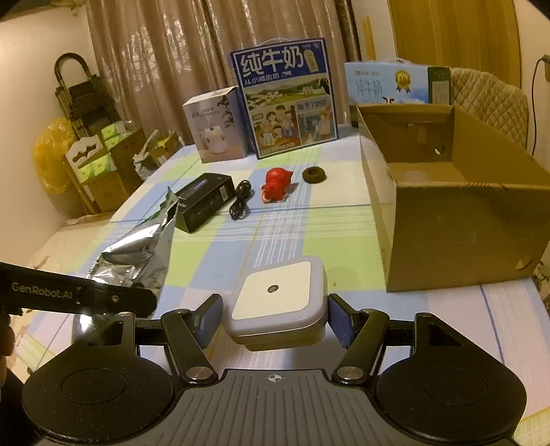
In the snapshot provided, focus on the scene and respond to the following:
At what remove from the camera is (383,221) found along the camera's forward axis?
25.8 centimetres

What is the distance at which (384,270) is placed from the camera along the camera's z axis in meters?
0.268

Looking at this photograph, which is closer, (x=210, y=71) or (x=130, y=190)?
(x=130, y=190)

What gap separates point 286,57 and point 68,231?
157.6 cm

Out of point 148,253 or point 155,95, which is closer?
point 148,253

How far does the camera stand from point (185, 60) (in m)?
1.324

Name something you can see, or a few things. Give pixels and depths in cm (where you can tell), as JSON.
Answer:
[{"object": "padded chair", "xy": [488, 99]}, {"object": "open cardboard box", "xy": [457, 219], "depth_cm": 18.0}]

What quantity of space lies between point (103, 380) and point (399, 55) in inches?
33.47

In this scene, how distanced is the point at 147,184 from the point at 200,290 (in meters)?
0.492

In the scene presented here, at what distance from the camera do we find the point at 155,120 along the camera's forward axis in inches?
64.19

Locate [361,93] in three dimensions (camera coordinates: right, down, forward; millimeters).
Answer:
(235, -389, 588)

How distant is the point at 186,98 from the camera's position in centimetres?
150.8

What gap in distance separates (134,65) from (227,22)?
758 millimetres

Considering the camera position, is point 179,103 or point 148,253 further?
point 179,103

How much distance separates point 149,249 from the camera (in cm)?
16.9

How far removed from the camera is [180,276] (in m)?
0.343

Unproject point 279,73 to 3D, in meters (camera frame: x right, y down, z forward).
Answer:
(0.011, -0.367, 0.495)

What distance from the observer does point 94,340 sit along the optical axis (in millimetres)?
63
